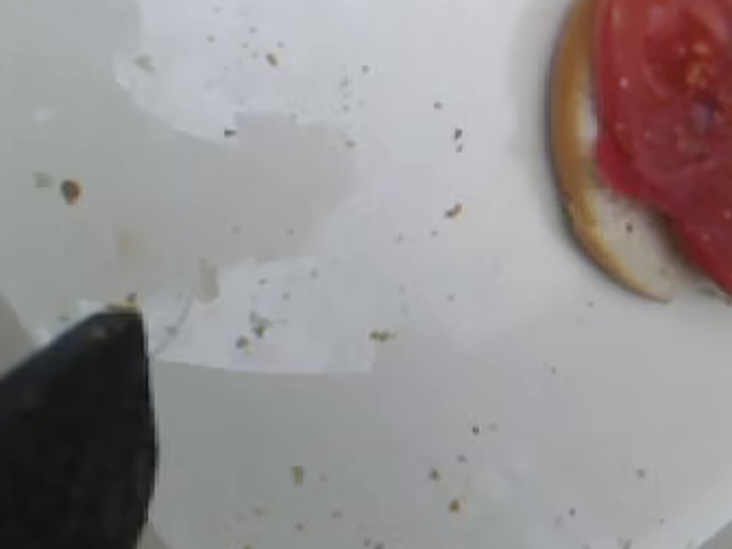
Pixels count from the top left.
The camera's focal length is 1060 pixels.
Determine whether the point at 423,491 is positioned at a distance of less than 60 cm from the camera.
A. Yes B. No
A.

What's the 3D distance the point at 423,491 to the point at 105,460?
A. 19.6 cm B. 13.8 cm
B.

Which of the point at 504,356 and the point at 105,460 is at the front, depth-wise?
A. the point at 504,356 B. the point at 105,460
B.

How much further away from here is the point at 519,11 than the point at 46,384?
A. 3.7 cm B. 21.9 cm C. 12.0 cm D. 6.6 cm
C.

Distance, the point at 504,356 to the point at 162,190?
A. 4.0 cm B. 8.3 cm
B.

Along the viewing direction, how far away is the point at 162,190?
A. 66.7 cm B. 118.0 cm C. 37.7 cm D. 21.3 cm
D.

